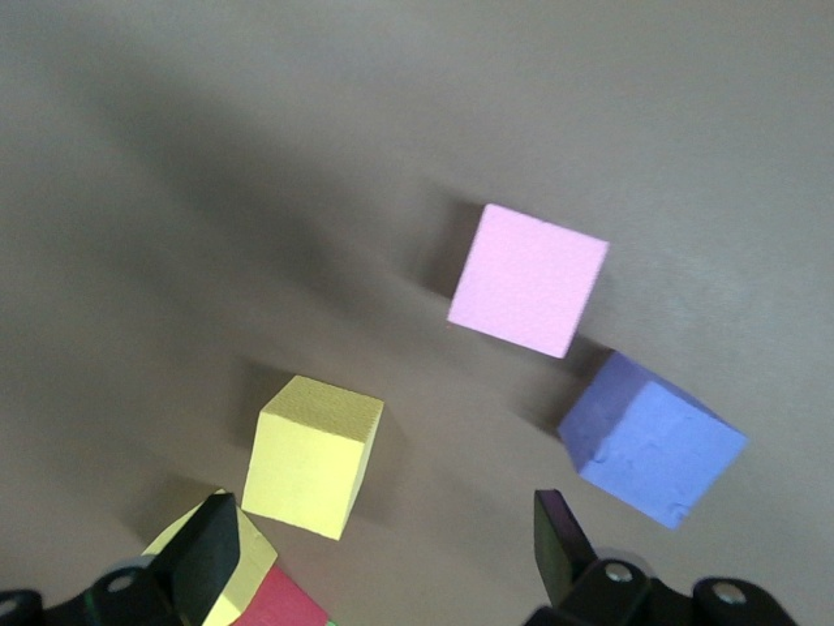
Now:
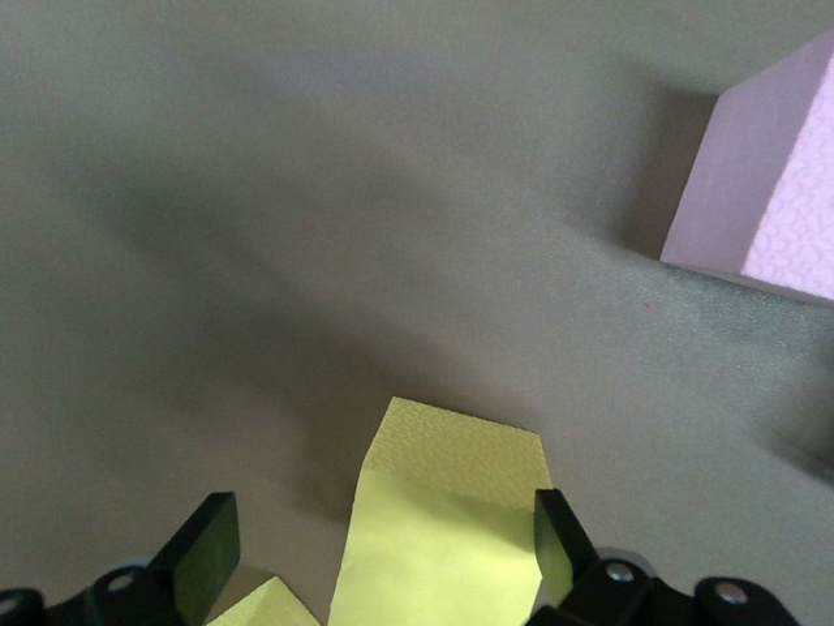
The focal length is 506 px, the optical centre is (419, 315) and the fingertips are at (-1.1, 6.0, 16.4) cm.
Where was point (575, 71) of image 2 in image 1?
[405, 183]
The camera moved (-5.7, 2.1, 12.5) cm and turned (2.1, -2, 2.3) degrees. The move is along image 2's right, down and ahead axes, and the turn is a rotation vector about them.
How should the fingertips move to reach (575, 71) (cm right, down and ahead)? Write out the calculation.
In image 1: (405, 183)
Lens distortion: small
With the camera's turn undone = (405, 183) rotated by (-2.1, 2, -2.3) degrees = (418, 203)
Shift in x = 418 - 575 = -157 px
Pixels from centre = 418 - 419 = -1 px
Depth = (focal length * move right - pixels from centre * move ahead) / shift = (506 * (-5.7) - (-1) * 12.5) / (-157) = (-2884.2 - (-12.5)) / (-157) = -2871.7 / (-157) = 18.3 cm
Right of the camera = (x - centre x) * depth / focal length = (575 - 419) * 18.3 / 506 = 5.6 cm
Down from the camera = (y - centre y) * depth / focal length = (71 - 315) * 18.3 / 506 = -8.8 cm
From the fingertips = (right, down, depth) - fingertips = (5.6, -8.8, 18.3) - (-1.1, 6.0, 16.4) = (6.7, -14.8, 1.9) cm
If I closed now, would that point be between the fingertips? no
